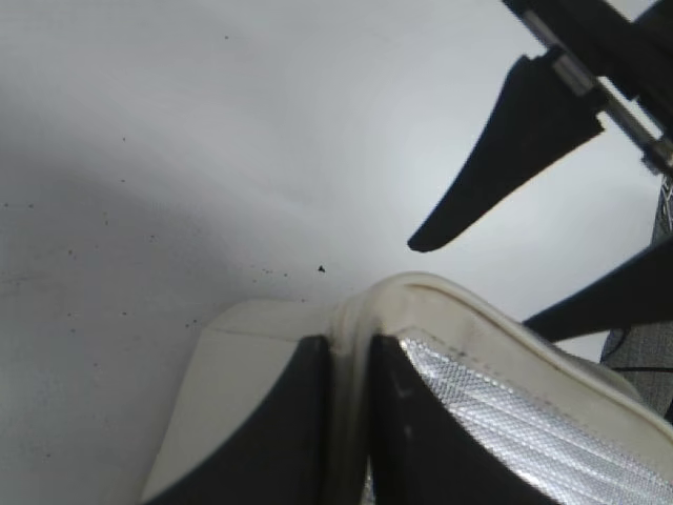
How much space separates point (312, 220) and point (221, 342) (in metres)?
0.081

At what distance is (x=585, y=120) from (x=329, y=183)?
5.76 inches

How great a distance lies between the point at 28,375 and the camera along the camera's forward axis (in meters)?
0.217

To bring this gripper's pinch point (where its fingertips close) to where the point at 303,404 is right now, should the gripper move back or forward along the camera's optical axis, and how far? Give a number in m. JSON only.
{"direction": "back", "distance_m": 0.033}

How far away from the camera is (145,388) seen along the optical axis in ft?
0.765

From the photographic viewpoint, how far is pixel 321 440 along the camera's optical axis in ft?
0.302

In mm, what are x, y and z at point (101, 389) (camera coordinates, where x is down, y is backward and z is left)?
(67, -227, 102)

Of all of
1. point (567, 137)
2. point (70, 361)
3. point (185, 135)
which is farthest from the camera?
point (185, 135)

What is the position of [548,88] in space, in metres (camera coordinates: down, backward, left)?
(-0.046, -0.163, -0.066)

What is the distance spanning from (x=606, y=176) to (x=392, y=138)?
174 mm

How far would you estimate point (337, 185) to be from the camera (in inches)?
11.25

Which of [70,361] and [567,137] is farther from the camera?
[70,361]

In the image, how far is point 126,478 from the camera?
225mm

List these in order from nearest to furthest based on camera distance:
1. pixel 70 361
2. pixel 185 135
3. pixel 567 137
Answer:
pixel 567 137 < pixel 70 361 < pixel 185 135

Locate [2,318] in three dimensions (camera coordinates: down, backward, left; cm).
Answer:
(3.4, -21.6, 13.8)

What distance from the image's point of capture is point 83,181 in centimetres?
23.6

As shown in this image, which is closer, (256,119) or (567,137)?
(567,137)

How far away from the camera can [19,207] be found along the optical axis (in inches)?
8.82

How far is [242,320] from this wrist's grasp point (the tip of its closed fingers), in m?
0.132

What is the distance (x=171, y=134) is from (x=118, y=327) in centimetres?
9.5

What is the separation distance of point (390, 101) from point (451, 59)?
57 millimetres

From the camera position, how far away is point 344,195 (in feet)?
0.940

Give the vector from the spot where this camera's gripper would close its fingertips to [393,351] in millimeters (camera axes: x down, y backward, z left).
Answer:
(-11, 13, -9)

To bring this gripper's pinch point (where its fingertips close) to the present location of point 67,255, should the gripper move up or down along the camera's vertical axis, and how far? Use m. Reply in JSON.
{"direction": "up", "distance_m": 0.027}

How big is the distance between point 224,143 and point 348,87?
0.268ft

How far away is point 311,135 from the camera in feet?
0.932
